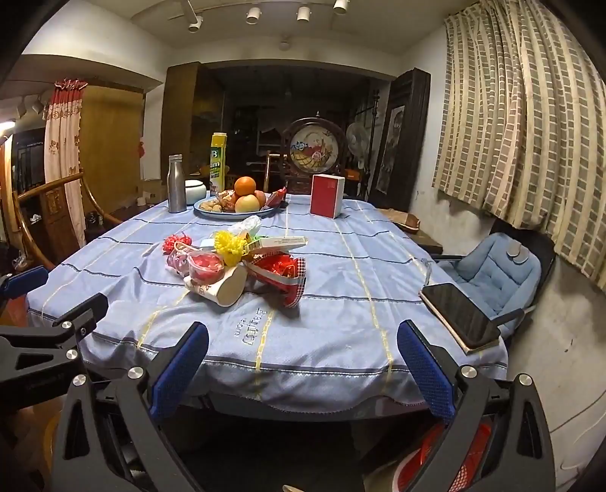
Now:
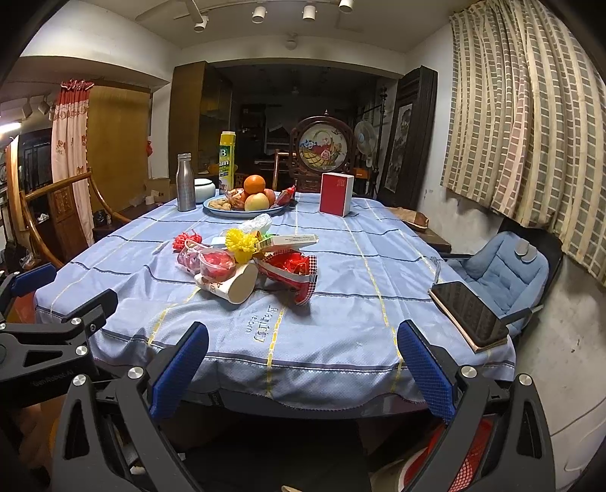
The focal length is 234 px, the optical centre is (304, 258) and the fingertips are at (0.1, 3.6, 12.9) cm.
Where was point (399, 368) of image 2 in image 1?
[389, 370]
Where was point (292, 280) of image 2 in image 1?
[280, 283]
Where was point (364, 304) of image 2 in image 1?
[353, 306]
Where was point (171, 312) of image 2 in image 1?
[161, 315]
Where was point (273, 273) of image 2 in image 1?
[262, 275]
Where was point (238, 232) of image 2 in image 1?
[226, 235]
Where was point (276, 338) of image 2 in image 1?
[265, 340]
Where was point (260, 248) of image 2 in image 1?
[249, 251]
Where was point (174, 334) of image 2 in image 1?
[164, 337]
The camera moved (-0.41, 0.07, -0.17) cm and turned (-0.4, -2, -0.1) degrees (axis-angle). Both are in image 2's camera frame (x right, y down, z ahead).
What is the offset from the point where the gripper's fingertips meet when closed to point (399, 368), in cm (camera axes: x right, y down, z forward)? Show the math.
In image 1: (389, 370)
Lens distortion: too large to triangulate
Depth by eye ≈ 24.0 cm
Right of the camera ≈ 11.3 cm
Down from the camera ≈ 13.1 cm
From the fingertips = (right, down, depth) - fingertips = (11.3, 13.1, 24.0) - (0.1, 3.6, 12.9) = (11.2, 9.5, 11.1) cm
Between the fingers? no
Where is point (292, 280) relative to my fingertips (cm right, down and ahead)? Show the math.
In image 1: (280, 283)
Lens distortion: small
With the camera's turn undone = (280, 283) rotated by (0.4, 2, 0.1) degrees = (288, 281)
Shift in x = 288 - 292 = -4 px, too small to triangulate
Depth by eye ≈ 31.3 cm
Right of the camera = (x - centre x) * depth / focal length = (292 - 304) * 31.3 / 234 = -1.6 cm
Down from the camera = (y - centre y) * depth / focal length = (280 - 258) * 31.3 / 234 = 2.9 cm
From the fingertips = (right, down, depth) - fingertips = (-1.6, 2.9, 31.3) - (0.1, 3.6, 12.9) = (-1.7, -0.7, 18.4) cm
Between the fingers? no
